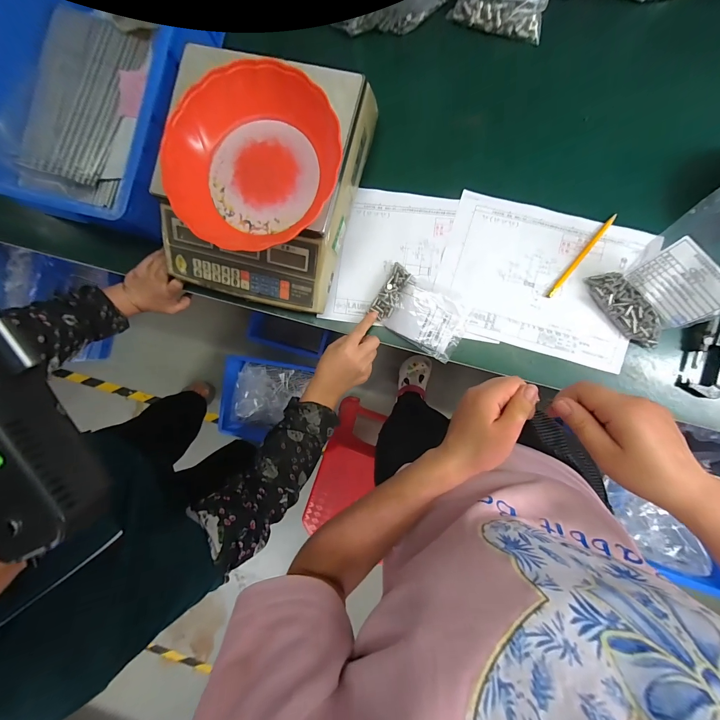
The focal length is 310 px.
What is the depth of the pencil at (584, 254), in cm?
46.3
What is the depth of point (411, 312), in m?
0.47
